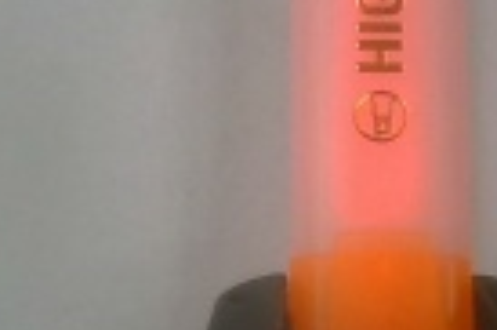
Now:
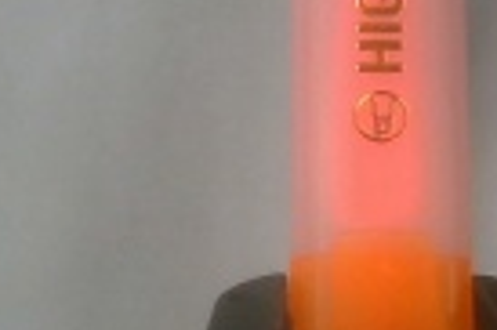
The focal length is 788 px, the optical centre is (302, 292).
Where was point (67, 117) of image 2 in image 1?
[42, 44]
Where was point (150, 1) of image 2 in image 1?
out of view
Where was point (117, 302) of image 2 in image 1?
[103, 275]
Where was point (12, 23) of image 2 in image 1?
out of view
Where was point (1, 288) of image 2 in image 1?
out of view
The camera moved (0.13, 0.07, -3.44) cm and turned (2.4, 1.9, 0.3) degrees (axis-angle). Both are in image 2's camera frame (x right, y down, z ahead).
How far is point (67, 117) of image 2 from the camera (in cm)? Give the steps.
Match in image 1: (42, 44)
Lens distortion: small
With the camera's turn undone = (42, 44) rotated by (-2.4, -1.9, -0.3) degrees = (15, 79)
Shift in x = 15 - 67 = -52 px
Pixels from centre = 15 - 302 = -287 px
Depth = (focal length * move right - pixels from centre * move ahead) / shift = (788 * 0.13 - (-287) * (-3.44)) / (-52) = (102.44 - 987.28) / (-52) = -884.84 / (-52) = 17.0 cm
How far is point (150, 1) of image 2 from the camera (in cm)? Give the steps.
Match in image 1: out of view, so can't triangulate
Estimated depth ≈ 18.2 cm
